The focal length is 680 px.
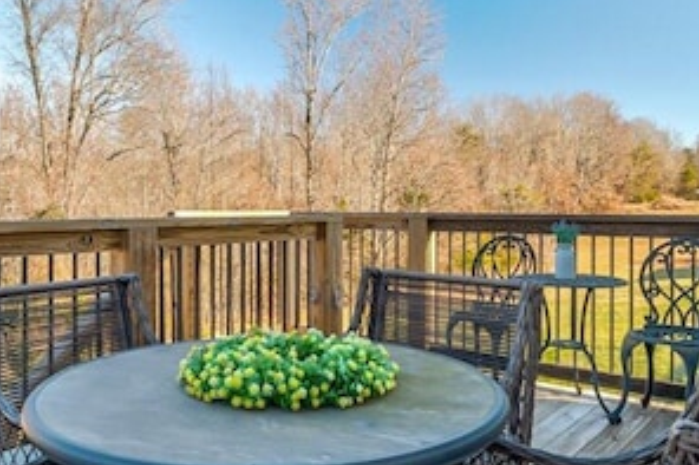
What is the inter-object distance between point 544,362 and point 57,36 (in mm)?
9444

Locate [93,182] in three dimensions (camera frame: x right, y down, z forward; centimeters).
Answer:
(-436, -86, 1109)

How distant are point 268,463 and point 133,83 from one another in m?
11.1

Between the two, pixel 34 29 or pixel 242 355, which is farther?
pixel 34 29

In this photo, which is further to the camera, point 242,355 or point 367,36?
point 367,36

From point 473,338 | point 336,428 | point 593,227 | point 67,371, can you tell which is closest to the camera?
point 336,428

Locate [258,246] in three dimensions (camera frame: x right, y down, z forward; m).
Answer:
(-0.57, 0.08, 4.12)

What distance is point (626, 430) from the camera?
150 inches

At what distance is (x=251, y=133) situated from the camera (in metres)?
12.4

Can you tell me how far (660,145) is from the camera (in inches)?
602

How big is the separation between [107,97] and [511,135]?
26.4 ft

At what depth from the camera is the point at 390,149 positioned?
1243cm

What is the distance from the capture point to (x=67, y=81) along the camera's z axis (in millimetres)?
10835

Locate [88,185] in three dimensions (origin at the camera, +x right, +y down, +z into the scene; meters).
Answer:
(-4.41, -0.81, 11.01)

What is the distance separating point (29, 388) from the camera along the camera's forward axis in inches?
80.0

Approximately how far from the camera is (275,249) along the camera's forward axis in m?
4.25

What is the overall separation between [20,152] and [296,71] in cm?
486

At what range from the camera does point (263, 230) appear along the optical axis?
12.3ft

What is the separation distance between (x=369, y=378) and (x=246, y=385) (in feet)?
0.91

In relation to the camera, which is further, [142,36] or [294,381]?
[142,36]

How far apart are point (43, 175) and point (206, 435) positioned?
10.5 meters

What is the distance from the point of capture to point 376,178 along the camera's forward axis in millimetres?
12518

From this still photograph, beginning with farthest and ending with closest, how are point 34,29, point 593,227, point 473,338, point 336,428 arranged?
1. point 34,29
2. point 593,227
3. point 473,338
4. point 336,428
